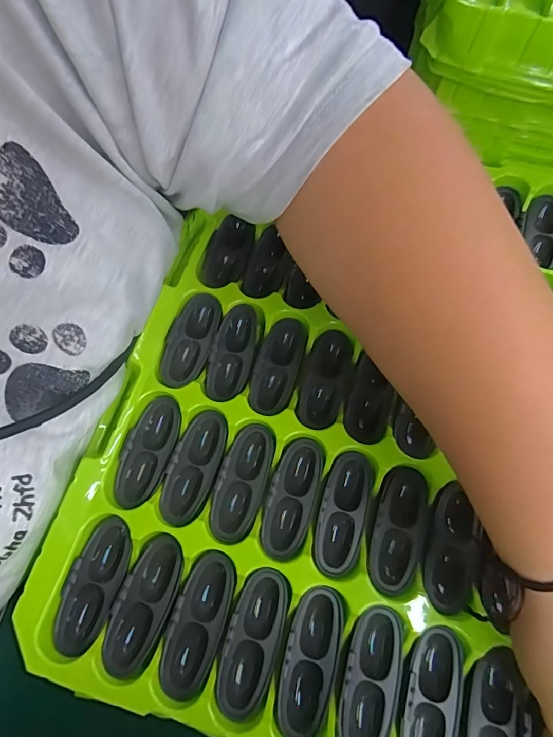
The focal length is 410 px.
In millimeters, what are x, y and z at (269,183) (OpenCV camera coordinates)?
(-3, -85, 185)

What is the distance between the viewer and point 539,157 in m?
0.307

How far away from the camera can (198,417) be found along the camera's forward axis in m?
0.257

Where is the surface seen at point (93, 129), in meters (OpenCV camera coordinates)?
(-0.072, -0.094, 0.159)

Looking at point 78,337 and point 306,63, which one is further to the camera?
point 78,337

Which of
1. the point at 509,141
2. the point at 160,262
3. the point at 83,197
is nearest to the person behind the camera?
the point at 83,197

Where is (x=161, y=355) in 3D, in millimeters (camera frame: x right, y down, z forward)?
(-74, -8, 261)

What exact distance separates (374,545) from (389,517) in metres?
0.018

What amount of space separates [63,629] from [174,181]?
0.784 feet

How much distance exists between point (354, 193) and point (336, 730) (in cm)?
25.1

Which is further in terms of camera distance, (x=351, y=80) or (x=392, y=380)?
(x=392, y=380)

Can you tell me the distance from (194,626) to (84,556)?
2.83 inches

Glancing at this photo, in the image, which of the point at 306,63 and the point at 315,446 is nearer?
the point at 306,63

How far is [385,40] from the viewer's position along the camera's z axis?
0.178 m

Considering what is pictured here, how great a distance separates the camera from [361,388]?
26.0cm

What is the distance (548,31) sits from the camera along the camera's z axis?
243 millimetres

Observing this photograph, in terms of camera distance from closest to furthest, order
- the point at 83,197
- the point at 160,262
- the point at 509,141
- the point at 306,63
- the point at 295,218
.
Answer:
the point at 306,63, the point at 83,197, the point at 295,218, the point at 160,262, the point at 509,141

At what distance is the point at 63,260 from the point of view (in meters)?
0.182

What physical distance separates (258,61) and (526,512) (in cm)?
19.4

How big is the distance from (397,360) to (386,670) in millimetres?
159

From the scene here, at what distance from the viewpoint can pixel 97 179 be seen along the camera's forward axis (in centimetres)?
17.7

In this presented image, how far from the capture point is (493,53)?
0.255m

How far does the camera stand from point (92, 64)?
143 millimetres
